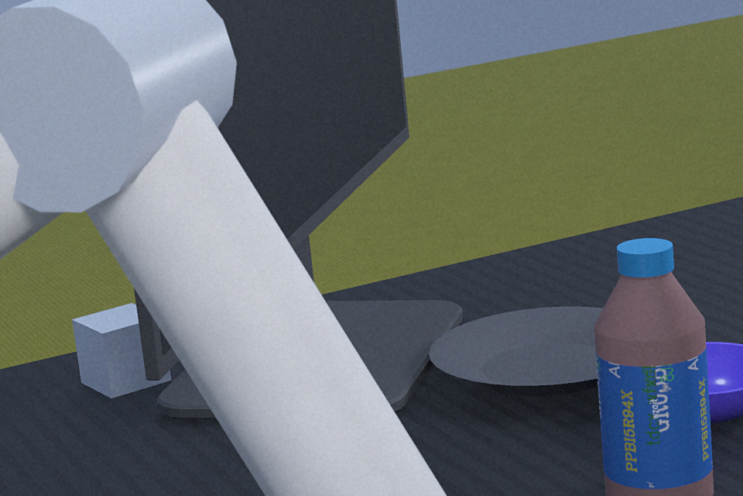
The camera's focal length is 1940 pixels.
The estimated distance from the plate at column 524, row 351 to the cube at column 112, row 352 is 0.28 m.
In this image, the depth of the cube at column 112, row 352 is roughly 1.32 m.
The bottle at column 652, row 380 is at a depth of 1.03 m.
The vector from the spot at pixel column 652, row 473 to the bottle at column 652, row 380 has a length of 0.05 m.
